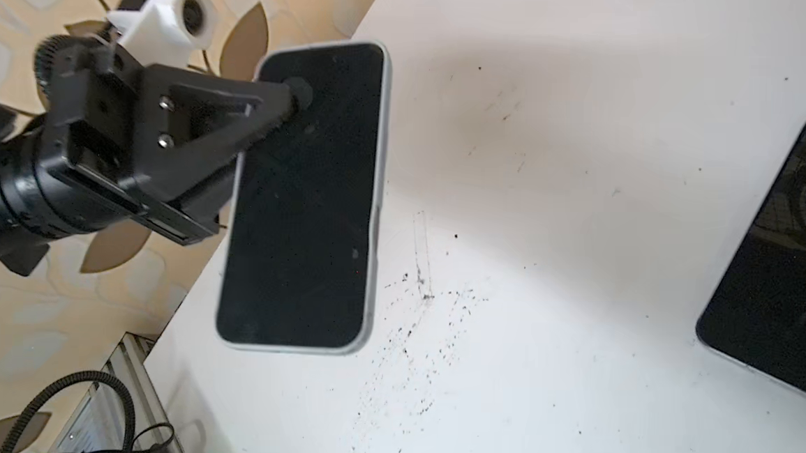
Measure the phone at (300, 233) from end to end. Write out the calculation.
Physical size ≈ 14.8 cm
Endpoints: (291, 351), (315, 45)
Size in the image = √((315 − 291)² + (351 − 45)²) = 307 px
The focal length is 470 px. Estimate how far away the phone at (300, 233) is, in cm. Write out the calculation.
Distance = focal length × physical size / size in the image = 470 × 14.8 / 307 = 22.7 cm
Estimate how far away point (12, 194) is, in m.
0.241
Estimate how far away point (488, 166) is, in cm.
41.1
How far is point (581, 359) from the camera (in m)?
0.300
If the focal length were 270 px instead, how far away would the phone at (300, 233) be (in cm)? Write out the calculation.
Distance = focal length × physical size / size in the image = 270 × 14.8 / 307 = 13.0 cm
